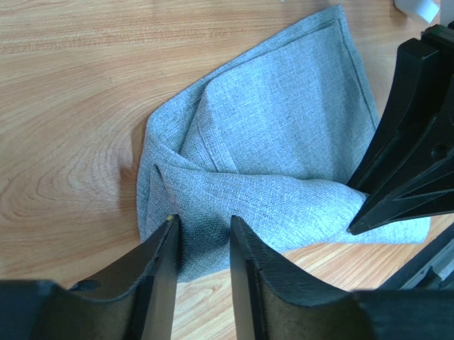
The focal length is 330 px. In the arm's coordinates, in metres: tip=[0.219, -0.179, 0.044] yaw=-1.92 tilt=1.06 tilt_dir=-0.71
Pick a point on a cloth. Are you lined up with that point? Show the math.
Cloth: pixel (258, 138)
Going straight down, the gripper lands at: (194, 224)
Gap right in the image ≈ 0.064 m
Gap up in the image ≈ 0.055 m
Image right, in the arm's axes = (cos(yaw), sin(yaw)) = (cos(-1.92), sin(-1.92)) = (-0.342, -0.940)
Image up, in the arm's axes = (-sin(yaw), cos(yaw)) = (0.940, -0.342)
Move = gap right × image right + gap up × image up = 0.064 × (-0.342, -0.940) + 0.055 × (0.940, -0.342) = (0.030, -0.079) m
New position = tip + move = (0.219, -0.179) + (0.030, -0.079) = (0.249, -0.258) m
Length of the move = √(0.030² + (-0.079)²) = 0.085 m
Lined up (within 0.02 m)? 0.085 ≥ 0.02, so no
